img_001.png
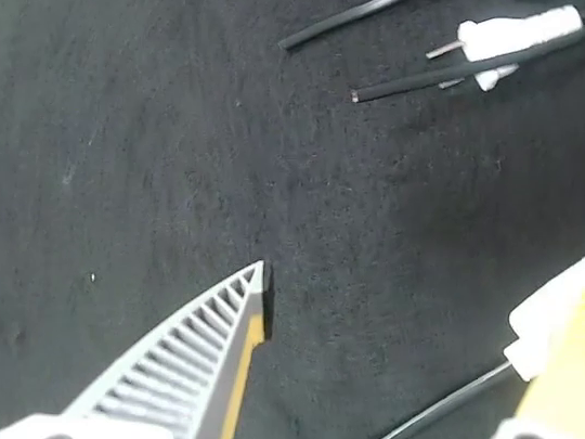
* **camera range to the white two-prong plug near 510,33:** 180 mm
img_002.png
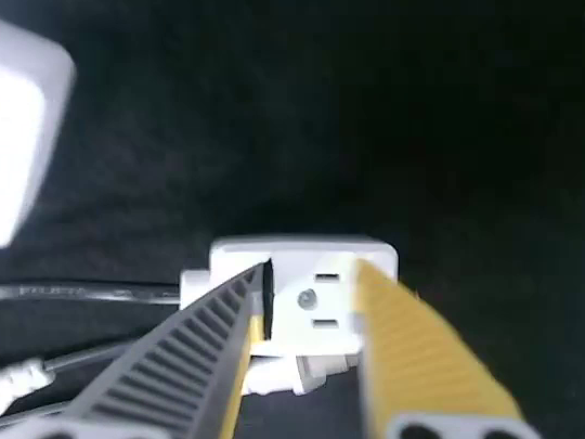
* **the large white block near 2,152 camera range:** 97 mm
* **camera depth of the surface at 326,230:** 140 mm
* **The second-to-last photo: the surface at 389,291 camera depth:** 190 mm
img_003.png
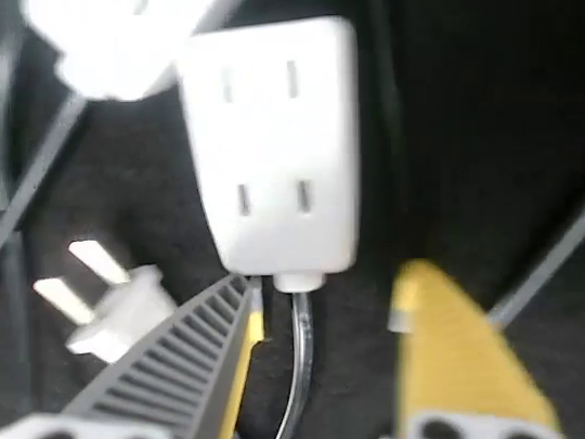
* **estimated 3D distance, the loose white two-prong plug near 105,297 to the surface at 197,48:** 76 mm
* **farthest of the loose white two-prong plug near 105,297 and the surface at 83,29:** the loose white two-prong plug near 105,297
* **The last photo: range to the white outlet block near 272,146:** 102 mm
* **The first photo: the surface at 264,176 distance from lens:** 207 mm
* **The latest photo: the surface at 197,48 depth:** 97 mm
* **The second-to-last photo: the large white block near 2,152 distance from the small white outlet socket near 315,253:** 71 mm
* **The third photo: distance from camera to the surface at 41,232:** 132 mm
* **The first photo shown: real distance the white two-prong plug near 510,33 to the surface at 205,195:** 136 mm
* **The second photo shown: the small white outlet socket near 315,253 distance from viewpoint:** 123 mm
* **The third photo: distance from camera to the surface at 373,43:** 100 mm
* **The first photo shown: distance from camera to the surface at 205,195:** 214 mm
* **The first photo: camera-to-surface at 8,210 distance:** 243 mm
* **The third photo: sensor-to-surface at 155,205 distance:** 124 mm
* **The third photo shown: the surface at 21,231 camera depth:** 133 mm
